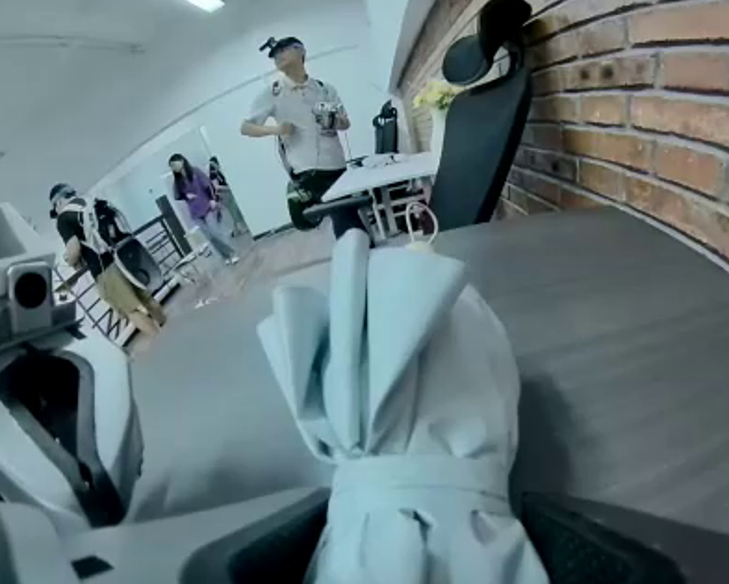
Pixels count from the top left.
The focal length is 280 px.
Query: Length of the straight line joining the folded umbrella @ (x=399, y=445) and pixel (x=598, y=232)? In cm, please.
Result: 38.4 centimeters or so.
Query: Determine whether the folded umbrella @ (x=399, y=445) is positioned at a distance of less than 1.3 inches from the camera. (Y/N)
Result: N
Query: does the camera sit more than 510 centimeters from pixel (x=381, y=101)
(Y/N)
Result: N
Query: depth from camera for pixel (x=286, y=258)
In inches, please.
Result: Approximately 118.8 inches.
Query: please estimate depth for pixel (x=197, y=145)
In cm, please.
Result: Somewhere near 349.7 centimeters.
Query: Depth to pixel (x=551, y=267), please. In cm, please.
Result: Its depth is about 25.5 centimeters.
